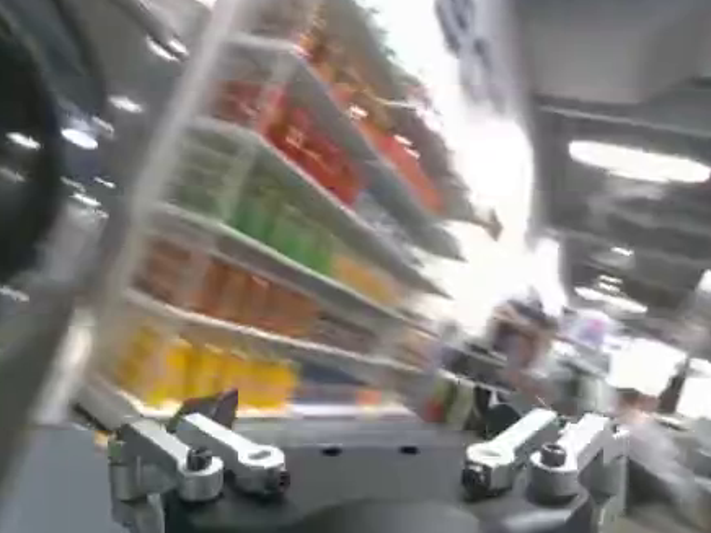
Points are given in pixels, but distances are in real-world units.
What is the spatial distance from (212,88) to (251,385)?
3.885 feet

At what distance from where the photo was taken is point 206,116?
185.2 cm

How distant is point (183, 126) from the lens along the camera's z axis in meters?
1.86

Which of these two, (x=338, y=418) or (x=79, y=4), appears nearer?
(x=79, y=4)

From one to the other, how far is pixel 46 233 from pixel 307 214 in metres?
1.75

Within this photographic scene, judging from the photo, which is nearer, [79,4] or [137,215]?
[79,4]

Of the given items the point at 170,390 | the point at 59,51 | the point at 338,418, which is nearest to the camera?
the point at 59,51

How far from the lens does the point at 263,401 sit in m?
2.38

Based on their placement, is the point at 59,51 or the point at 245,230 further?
the point at 245,230

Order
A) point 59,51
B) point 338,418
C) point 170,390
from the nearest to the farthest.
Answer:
point 59,51, point 170,390, point 338,418

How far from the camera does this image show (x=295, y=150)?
2.13 meters

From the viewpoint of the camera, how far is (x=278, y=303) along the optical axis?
2326 millimetres

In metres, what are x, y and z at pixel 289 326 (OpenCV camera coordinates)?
(-0.306, 0.277, 2.476)

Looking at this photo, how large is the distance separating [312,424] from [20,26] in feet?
8.45

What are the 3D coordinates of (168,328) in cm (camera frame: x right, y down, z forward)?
(-61.1, 20.2, 173.9)

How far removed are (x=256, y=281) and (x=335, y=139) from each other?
753 millimetres

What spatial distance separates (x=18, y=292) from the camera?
25.61 inches

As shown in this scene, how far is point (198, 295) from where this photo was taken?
1803mm

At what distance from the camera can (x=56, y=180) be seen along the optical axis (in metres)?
0.65

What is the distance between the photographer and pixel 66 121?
0.63 m

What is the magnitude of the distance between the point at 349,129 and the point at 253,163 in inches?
21.42

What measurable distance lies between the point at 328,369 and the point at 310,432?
50.4 centimetres

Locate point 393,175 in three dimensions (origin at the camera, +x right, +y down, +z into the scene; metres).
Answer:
(0.194, -0.469, 2.799)
